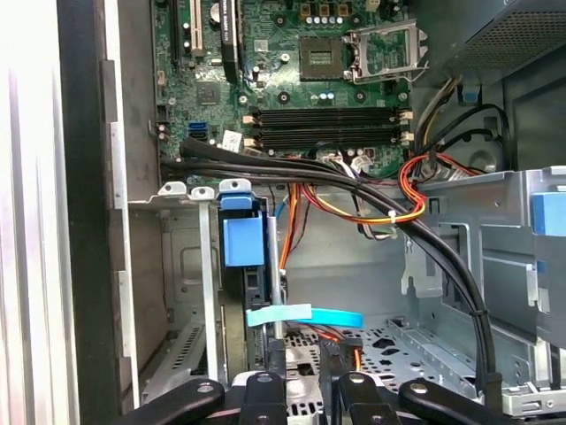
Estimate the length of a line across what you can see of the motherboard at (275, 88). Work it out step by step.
True span ≈ 24.5 cm
Edge pixels: (156, 88), (409, 88)
Apparent span = 409 − 156 = 253 px
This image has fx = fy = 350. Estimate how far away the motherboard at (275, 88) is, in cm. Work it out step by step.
Distance from the camera = focal length × true span / apparent span = 350 × 24.5 / 253 = 33.9 cm
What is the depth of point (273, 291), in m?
0.206
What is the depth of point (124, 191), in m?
0.179
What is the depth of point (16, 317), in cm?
33.6
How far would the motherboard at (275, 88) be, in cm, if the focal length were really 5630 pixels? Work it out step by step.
Distance from the camera = focal length × true span / apparent span = 5630 × 24.5 / 253 = 545.2 cm
